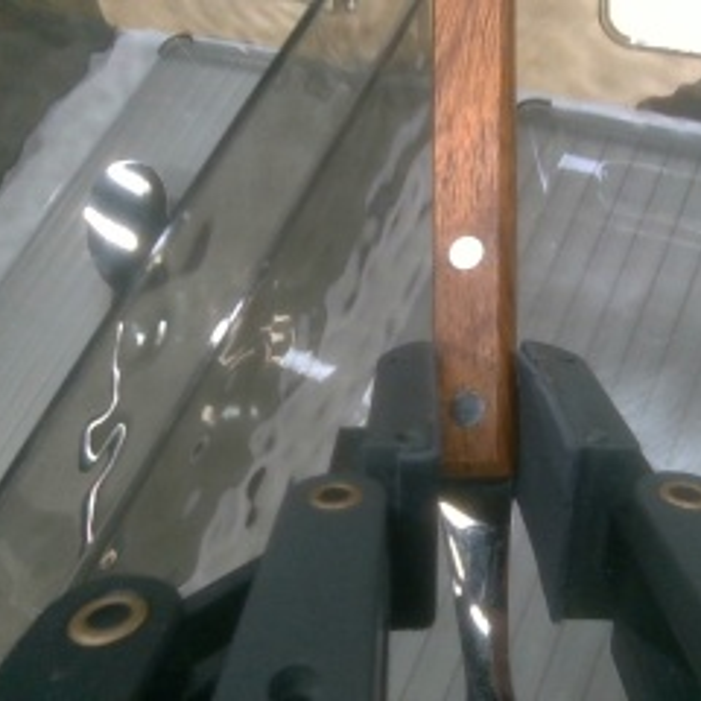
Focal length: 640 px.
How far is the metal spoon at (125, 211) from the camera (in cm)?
24.9
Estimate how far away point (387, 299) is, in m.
0.187
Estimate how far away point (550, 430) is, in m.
0.077
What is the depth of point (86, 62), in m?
0.273
